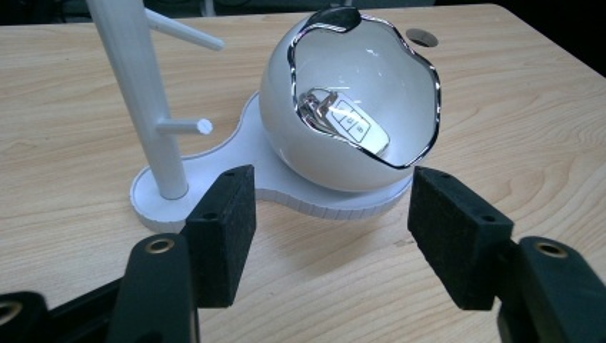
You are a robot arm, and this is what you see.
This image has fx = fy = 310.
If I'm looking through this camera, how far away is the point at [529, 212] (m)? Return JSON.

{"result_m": 0.285}

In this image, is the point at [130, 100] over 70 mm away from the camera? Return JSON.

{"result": true}

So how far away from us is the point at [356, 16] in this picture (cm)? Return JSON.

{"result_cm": 20.7}

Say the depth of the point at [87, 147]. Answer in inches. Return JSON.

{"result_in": 9.9}

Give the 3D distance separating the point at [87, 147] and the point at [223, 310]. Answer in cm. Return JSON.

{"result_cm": 17.4}

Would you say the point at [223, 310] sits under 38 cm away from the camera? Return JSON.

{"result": true}

